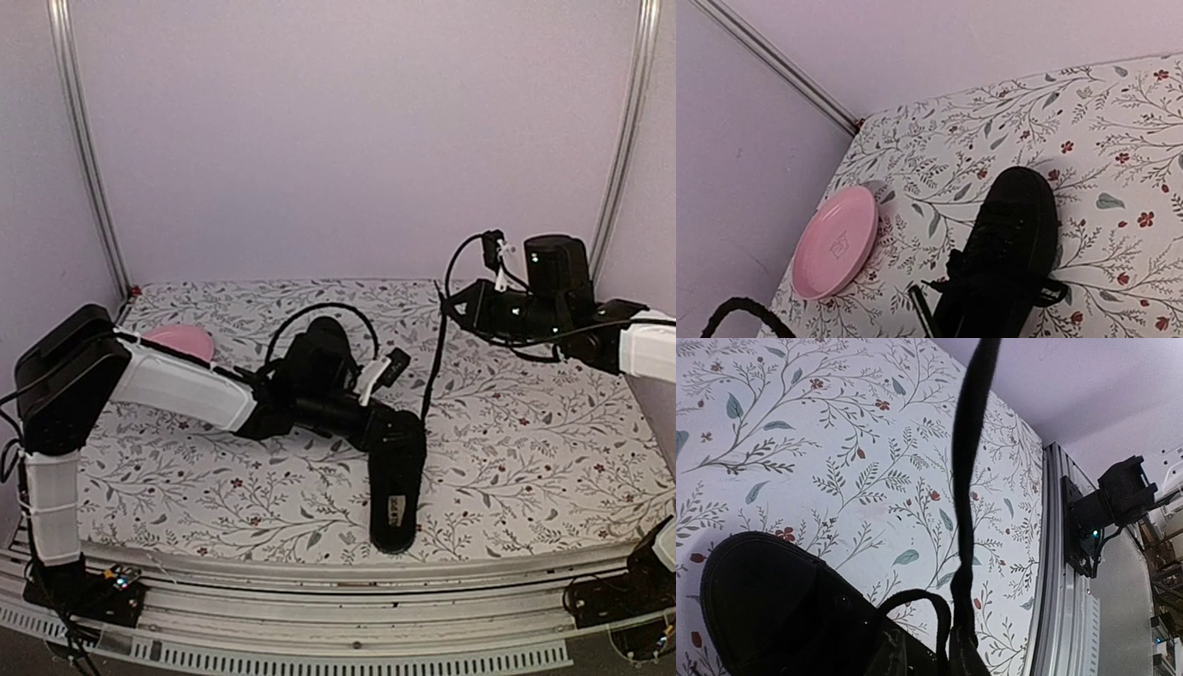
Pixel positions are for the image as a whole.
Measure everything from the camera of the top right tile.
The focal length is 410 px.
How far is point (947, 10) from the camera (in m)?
0.51
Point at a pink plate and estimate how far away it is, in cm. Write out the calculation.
Pixel: (832, 244)
Opposite edges: (803, 299), (868, 190)
Apparent size = sqrt((868 - 803)^2 + (299 - 190)^2) = 127 px
Real size: about 19.6 cm
Distance from the camera = focal length * real size / apparent size = 410 * 19.6 / 127 = 63.3 cm
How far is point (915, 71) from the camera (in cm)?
65.6
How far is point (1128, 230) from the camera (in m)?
0.36
